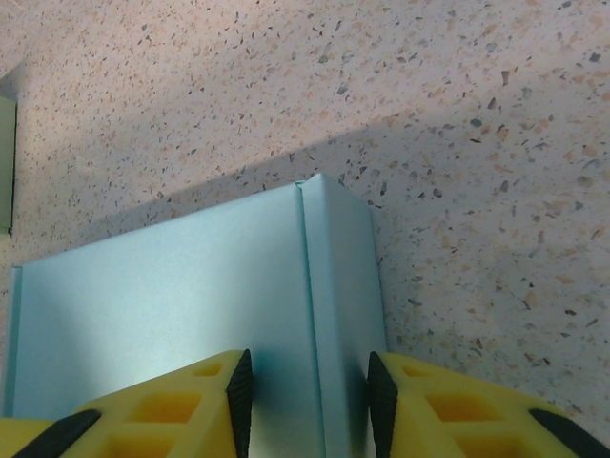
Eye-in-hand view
- Range to the box at (162, 286) in millimeters? Number only.
= 116
- Say the depth of the surface at (335, 364). Give it in millimeters. Number only.
= 85
- From the camera's point of view, which is nearer: the surface at (140, 419) or the surface at (306, 417)?
= surface at (140, 419)
- Measure the surface at (559, 29) to the box at (162, 286), straight line. Give it in millimeters. Number only.
= 141
- Quick check: how far is the surface at (303, 297) from the surface at (454, 409) in millimeters? Number only.
= 40
- Tell me the distance between the camera and the surface at (303, 297). Give it in millimeters. Number only.
= 91
- Find the depth of the surface at (454, 409). Give it in millimeters. Number only.
= 70
- is the surface at (559, 29) more distant from the lens than the surface at (132, 155)
Write 1 for yes and 0 for no.
= 0
